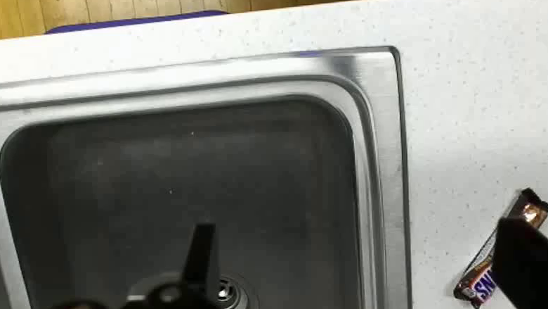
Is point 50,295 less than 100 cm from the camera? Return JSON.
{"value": true}

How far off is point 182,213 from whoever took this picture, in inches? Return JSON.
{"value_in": 25.7}

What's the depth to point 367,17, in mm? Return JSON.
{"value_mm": 477}

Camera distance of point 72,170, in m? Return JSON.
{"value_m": 0.633}

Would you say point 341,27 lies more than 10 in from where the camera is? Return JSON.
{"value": true}

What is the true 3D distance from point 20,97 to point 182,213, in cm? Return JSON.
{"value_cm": 24.3}

